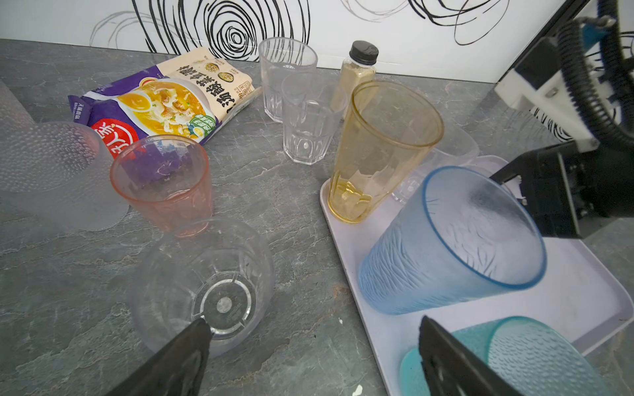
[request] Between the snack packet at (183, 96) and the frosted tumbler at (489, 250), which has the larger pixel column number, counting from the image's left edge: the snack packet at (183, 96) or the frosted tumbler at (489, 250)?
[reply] the frosted tumbler
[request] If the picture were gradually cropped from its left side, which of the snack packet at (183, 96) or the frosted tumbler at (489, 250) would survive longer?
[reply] the frosted tumbler
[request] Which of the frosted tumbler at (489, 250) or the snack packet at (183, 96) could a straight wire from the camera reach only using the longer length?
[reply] the snack packet
